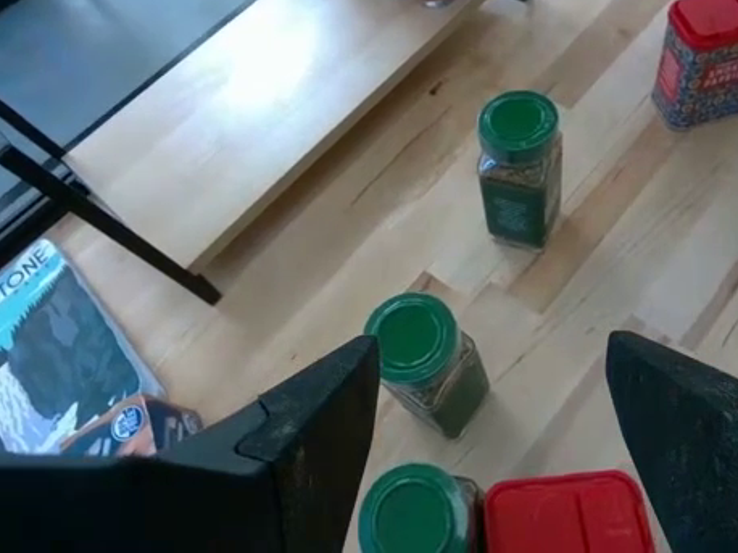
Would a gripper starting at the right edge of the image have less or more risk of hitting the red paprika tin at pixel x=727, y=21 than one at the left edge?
more
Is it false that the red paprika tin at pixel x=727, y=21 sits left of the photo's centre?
yes
